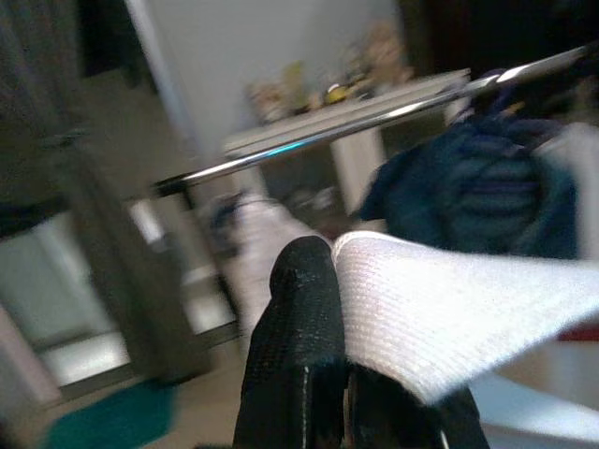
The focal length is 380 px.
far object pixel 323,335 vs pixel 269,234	pixel 269,234
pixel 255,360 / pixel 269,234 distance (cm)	46.9
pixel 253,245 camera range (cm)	53.5
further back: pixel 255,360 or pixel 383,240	pixel 383,240
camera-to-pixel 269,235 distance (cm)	52.8
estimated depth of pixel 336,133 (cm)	54.2
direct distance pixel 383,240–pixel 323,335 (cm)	3.1
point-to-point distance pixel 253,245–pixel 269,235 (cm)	2.8
